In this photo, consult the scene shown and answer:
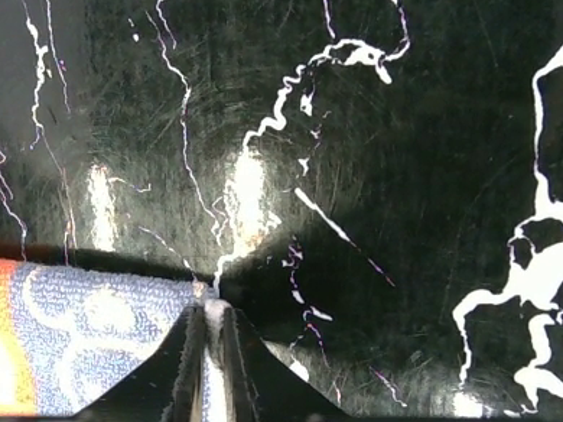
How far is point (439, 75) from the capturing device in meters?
0.121

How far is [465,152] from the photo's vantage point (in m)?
0.123

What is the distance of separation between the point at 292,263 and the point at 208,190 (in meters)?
0.028

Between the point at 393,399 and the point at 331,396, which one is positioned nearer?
the point at 331,396

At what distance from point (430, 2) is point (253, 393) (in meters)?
0.083

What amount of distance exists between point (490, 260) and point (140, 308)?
88 mm

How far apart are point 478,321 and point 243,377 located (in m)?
0.061

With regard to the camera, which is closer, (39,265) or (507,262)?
(507,262)

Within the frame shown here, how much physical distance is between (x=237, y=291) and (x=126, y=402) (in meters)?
0.067

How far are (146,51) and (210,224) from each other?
0.046 metres

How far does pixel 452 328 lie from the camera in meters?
0.134

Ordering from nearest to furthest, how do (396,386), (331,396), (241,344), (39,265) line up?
1. (331,396)
2. (241,344)
3. (396,386)
4. (39,265)

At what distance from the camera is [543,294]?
0.126 meters

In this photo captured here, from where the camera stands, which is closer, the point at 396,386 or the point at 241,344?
the point at 241,344

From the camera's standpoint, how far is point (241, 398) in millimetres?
93

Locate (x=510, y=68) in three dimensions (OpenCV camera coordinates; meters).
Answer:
(0.044, -0.027, 0.117)

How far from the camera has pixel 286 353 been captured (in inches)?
5.84

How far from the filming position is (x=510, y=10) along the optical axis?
4.51 inches

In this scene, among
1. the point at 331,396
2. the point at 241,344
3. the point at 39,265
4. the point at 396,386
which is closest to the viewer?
the point at 331,396

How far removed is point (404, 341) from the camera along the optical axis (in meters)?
0.138

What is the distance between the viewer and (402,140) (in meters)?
0.126

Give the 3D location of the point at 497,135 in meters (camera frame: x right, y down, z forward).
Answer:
(0.043, -0.015, 0.121)

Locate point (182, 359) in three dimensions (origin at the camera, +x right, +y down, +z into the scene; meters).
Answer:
(-0.020, 0.029, 0.109)
